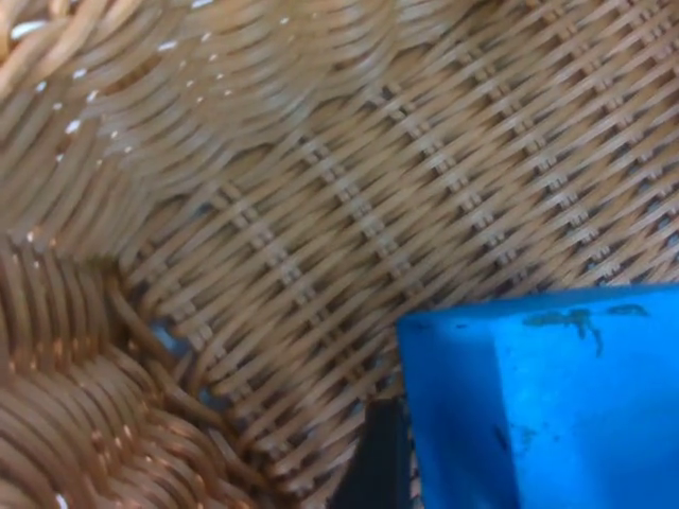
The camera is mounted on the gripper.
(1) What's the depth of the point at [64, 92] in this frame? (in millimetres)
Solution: 100 mm
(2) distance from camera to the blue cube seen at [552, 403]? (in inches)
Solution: 4.1 in
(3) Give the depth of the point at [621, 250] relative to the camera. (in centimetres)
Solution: 16.9 cm
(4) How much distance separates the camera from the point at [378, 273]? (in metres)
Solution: 0.154 m
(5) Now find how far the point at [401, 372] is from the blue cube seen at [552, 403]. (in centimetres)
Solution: 5.3 cm
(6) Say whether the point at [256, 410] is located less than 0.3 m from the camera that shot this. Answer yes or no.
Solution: yes
